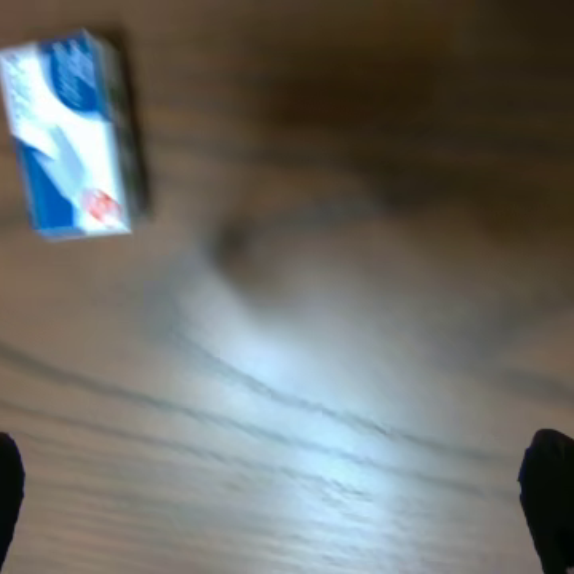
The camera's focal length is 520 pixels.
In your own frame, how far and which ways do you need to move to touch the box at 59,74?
2 in left / 3 in up / 3 in forward
